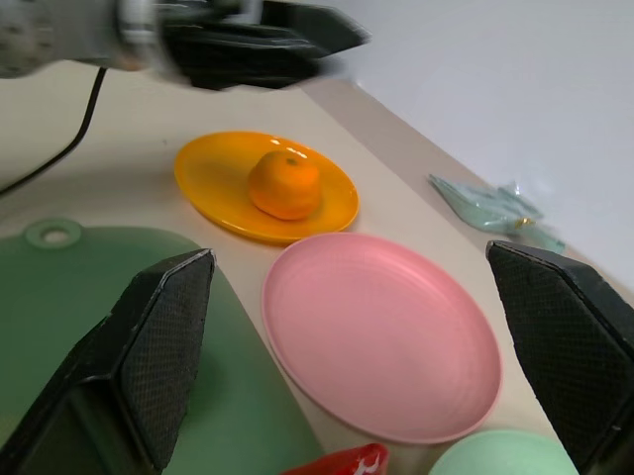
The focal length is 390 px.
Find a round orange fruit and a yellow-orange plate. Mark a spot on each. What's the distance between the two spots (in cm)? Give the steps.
Round orange fruit: pixel (284, 182), depth ≈ 37.4 cm
Yellow-orange plate: pixel (213, 178), depth ≈ 41.4 cm
Offset across the image ≈ 7.9 cm
Depth offset = 41.4 - 37.4 = 4.0 cm
Distance = √(offset across the image² + depth offset²) = √(7.9² + 4.0²) = 8.9 cm
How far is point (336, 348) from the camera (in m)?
0.293
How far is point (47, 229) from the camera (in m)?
0.297
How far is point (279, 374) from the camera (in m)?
0.264
